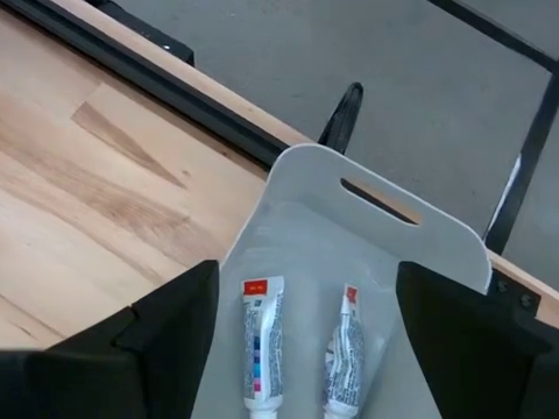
To center the white tube at [261, 290] on the tool axis, the gripper moves 1.8 cm to the left and 8.3 cm down.
The left/right displacement of the white plastic bin at [320, 238] relative to the tool tip is 2.6 cm to the right.
Ignoring sideways offset, the white tube at [261, 290] is ahead of the fingertips along the approach axis by 12.3 cm.
